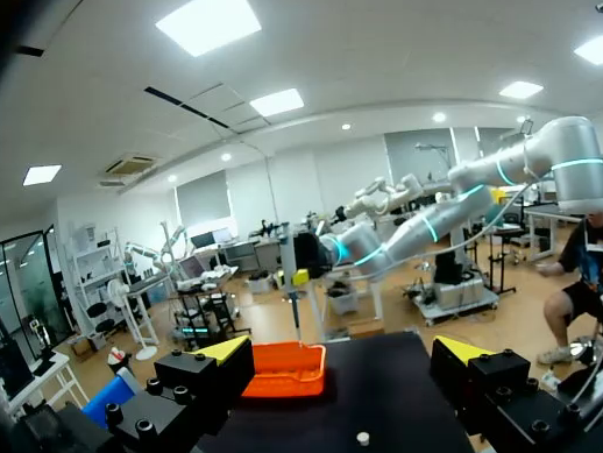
The camera sees the stopper at (362, 437) at a depth of 0.33 metres.
Given the surface at (377, 150) and the surface at (373, 121), the farther one from the lens is the surface at (377, 150).
In the comparison between the surface at (200, 203) and the surface at (283, 45), the closer to the camera is the surface at (283, 45).
